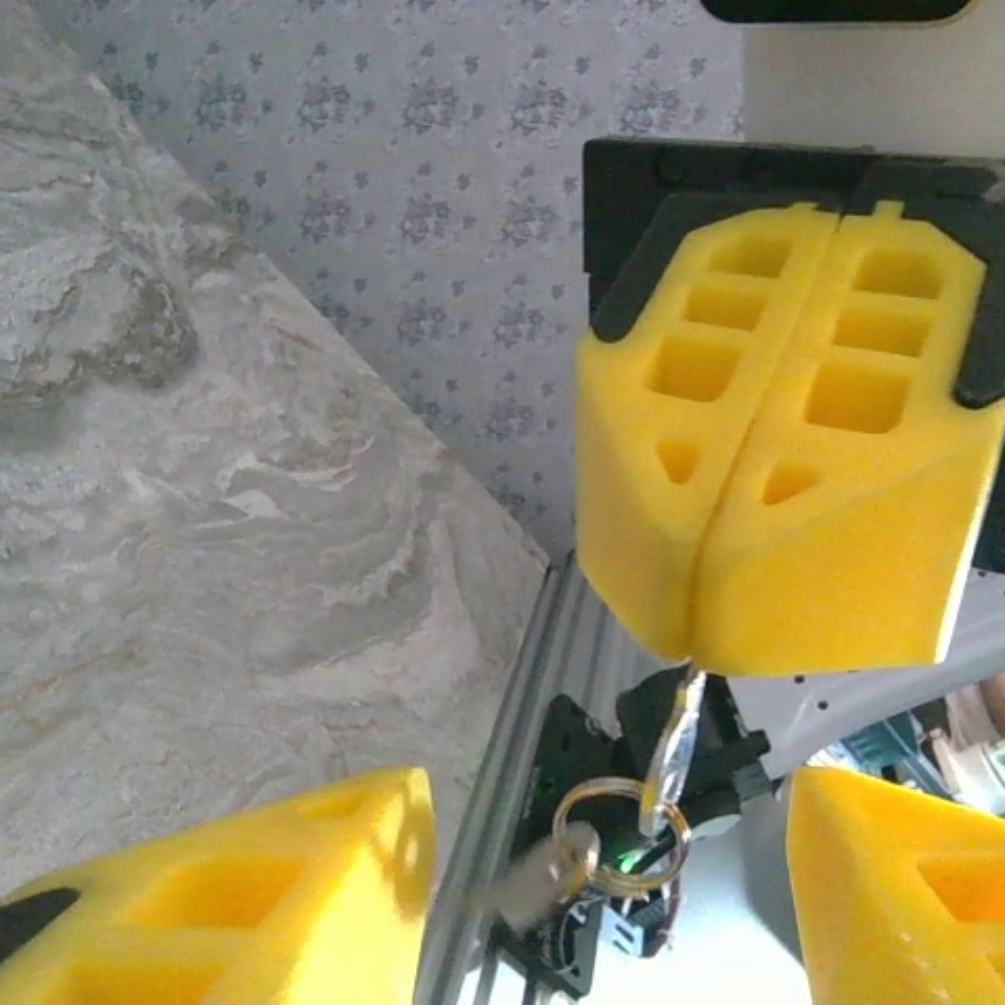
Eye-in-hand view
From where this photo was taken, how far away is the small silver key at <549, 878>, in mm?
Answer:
I'd estimate 455 millimetres.
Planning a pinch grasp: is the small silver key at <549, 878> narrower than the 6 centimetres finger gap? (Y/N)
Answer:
Y
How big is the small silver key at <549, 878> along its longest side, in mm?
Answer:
My estimate is 68 millimetres.
